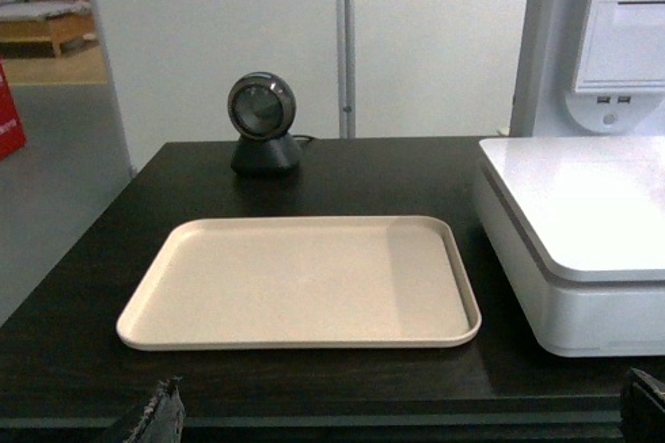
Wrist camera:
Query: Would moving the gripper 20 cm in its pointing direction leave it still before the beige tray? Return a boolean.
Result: true
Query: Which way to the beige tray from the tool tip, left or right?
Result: left
